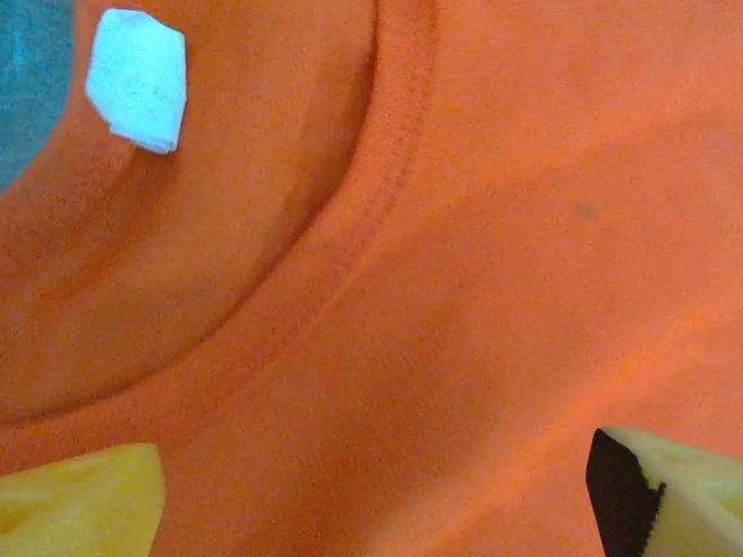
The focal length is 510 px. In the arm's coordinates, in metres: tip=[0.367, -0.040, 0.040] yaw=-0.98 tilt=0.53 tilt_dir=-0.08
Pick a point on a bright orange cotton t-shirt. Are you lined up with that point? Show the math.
Bright orange cotton t-shirt: pixel (545, 258)
Where the gripper would land: (331, 407)
Error right in the image ≈ 0.060 m
Error up in the image ≈ 0.034 m
Image right, in the arm's axes = (cos(yaw), sin(yaw)) = (cos(-0.98), sin(-0.98)) = (0.557, -0.830)
Image up, in the arm's axes = (-sin(yaw), cos(yaw)) = (0.830, 0.557)
Move = error right × image right + error up × image up = 0.060 × (0.557, -0.830) + 0.034 × (0.830, 0.557) = (0.062, -0.031) m
Target = tip + move = (0.367, -0.040) + (0.062, -0.031) = (0.429, -0.071) m
Length of the move = √(0.062² + (-0.031)²) = 0.069 m
Lined up (within 0.02 m)? 0.069 ≥ 0.02, so no
